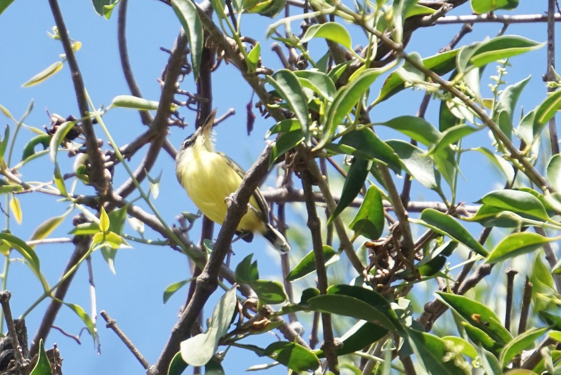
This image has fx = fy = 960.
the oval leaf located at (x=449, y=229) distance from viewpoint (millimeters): 568
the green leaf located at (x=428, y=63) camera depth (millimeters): 573
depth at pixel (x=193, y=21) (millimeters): 558
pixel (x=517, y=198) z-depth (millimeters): 551
